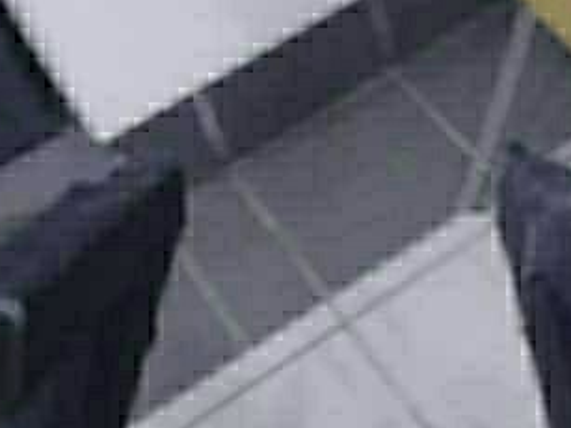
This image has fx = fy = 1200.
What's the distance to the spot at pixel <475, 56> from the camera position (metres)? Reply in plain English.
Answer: The estimated depth of the spot at pixel <475, 56> from the camera is 1.69 meters.
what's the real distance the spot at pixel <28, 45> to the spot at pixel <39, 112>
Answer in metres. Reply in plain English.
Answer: Taking depth into account, the spot at pixel <28, 45> and the spot at pixel <39, 112> are 0.10 meters apart.
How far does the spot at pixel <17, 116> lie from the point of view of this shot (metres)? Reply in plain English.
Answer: The range from the camera to the spot at pixel <17, 116> is 1.75 meters.
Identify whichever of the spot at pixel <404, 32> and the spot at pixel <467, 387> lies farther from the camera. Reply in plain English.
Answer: Of the pair the spot at pixel <404, 32> and the spot at pixel <467, 387>, the one farther out is the spot at pixel <404, 32>.
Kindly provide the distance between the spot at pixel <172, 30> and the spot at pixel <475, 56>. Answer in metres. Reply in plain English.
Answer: Taking depth into account, the spot at pixel <172, 30> and the spot at pixel <475, 56> are 0.45 meters apart.
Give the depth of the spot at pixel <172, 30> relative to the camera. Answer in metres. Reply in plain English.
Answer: The spot at pixel <172, 30> sits 1.50 meters from the camera.
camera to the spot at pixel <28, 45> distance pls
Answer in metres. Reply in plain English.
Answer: The spot at pixel <28, 45> sits 1.72 meters from the camera.
